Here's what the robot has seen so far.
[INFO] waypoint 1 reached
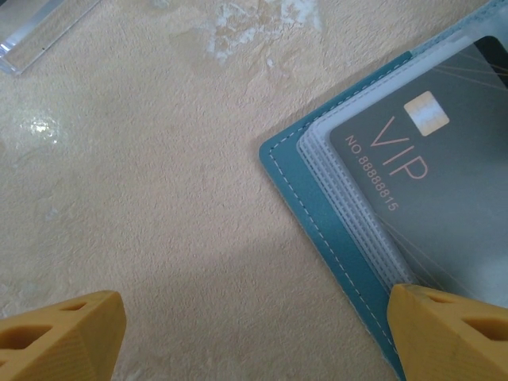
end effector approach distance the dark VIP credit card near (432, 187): 1.2 centimeters
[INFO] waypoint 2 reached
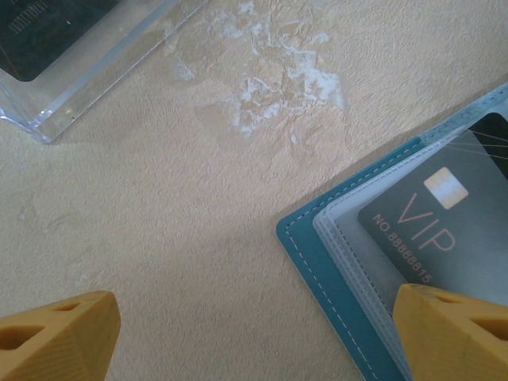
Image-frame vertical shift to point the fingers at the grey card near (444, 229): up
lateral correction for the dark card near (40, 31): left
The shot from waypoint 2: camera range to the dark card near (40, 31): 10.7 centimeters
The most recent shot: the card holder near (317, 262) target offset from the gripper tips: 2.2 centimeters right, 0.4 centimeters up, 1.4 centimeters forward
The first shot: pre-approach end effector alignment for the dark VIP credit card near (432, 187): 5.2 centimeters right, 3.3 centimeters up
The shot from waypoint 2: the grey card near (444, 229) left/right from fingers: 5.9 centimeters right
